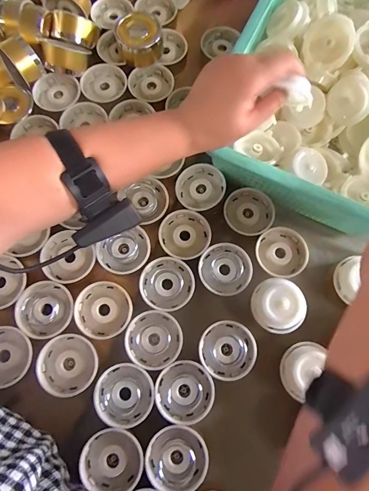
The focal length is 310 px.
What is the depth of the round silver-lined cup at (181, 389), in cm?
38.3
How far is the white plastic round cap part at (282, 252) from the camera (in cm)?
41.6
